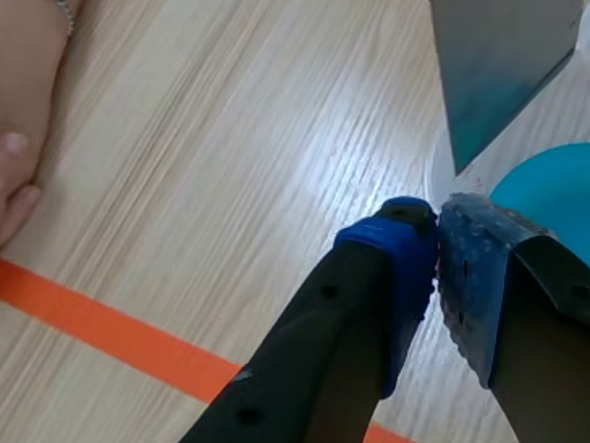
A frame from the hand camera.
depth to the spot at pixel (206,188) = 34 cm
how much farther the spot at pixel (526,206) is than the spot at pixel (408,243) = 13 cm
the spot at pixel (372,270) depth = 9 cm
camera range to the spot at pixel (222,12) = 40 cm
